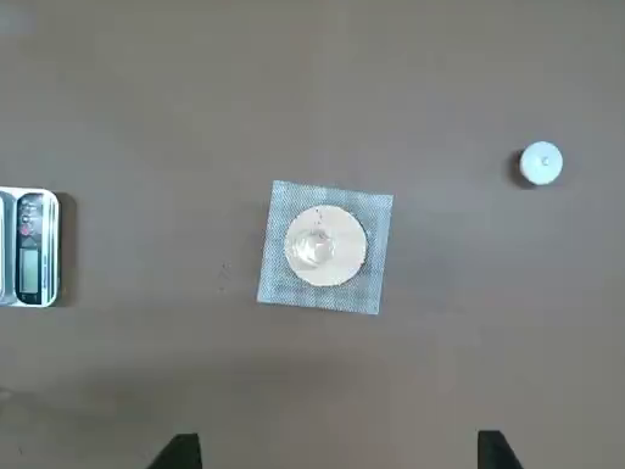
Input: I want to know how far the small white-capped bottle at (540, 163) is from the camera. In inches, please. Round it.
Output: Approx. 23 in
Input: Before I do anything, I need to know how wide the small white-capped bottle at (540, 163) is. In inches, please. Round it.
Output: Approx. 2 in
Input: Tell me the distance from the viewpoint to the small stand at (325, 245). In inches, please. Round it.
Output: Approx. 19 in
